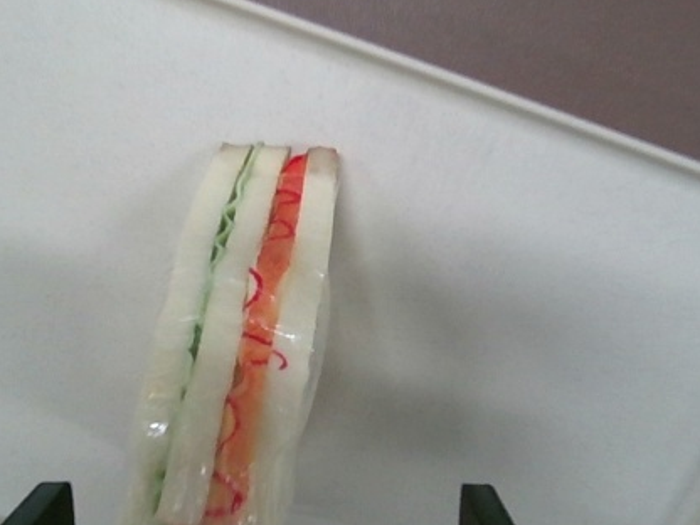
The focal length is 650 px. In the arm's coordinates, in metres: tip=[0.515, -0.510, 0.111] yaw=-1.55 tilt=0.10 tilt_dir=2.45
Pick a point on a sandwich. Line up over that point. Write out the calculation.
Sandwich: at (236, 360)
Spot straight below the gripper: (288, 423)
Error right in the picture ≈ -0.017 m
Error up in the picture ≈ 0.019 m
Picture right, in the arm's axes = (cos(yaw), sin(yaw)) = (cos(-1.55), sin(-1.55)) = (0.021, -1.000)
Picture up, in the arm's axes = (-sin(yaw), cos(yaw)) = (1.000, 0.021)
Move = error right * picture right + error up * picture up = -0.017 * (0.021, -1.000) + 0.019 * (1.000, 0.021) = (0.019, 0.017) m
Target = tip + move = (0.515, -0.510) + (0.019, 0.017) = (0.534, -0.493) m
Distance to move = sqrt(0.019^2 + 0.017^2) = 0.025 m
Lined up already (within 0.02 m)? 0.025 >= 0.02, so no
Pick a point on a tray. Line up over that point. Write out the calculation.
Tray: at (534, 310)
Spot straight below the gripper: (288, 423)
Error right in the picture ≈ 0.090 m
Error up in the picture ≈ 0.016 m
Picture right, in the arm's axes = (cos(yaw), sin(yaw)) = (cos(-1.55), sin(-1.55)) = (0.021, -1.000)
Picture up, in the arm's axes = (-sin(yaw), cos(yaw)) = (1.000, 0.021)
Move = error right * picture right + error up * picture up = 0.090 * (0.021, -1.000) + 0.016 * (1.000, 0.021) = (0.018, -0.090) m
Target = tip + move = (0.515, -0.510) + (0.018, -0.090) = (0.533, -0.600) m
Distance to move = sqrt(0.018^2 + (-0.090)^2) = 0.092 m
Lined up already (within 0.02 m)? 0.092 >= 0.02, so no
